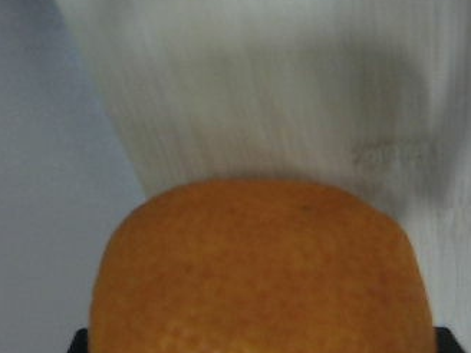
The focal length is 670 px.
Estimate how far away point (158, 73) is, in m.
0.145
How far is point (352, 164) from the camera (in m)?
0.159
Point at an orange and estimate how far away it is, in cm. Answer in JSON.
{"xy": [262, 330], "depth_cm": 11.5}
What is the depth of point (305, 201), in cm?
13.6
